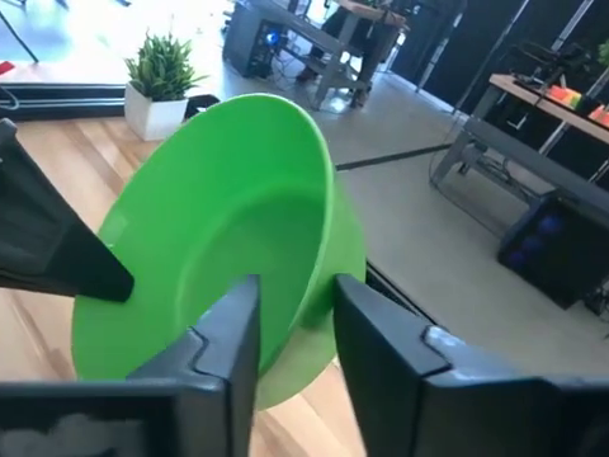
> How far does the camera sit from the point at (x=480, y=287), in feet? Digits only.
7.8
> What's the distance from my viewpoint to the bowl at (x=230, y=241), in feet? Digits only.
0.6
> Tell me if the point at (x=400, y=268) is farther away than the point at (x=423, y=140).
No.
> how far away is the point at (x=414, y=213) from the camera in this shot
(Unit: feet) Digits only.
9.0
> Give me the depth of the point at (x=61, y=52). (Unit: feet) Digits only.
8.7
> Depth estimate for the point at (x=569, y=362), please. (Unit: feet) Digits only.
7.1
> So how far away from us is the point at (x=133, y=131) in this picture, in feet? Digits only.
2.0
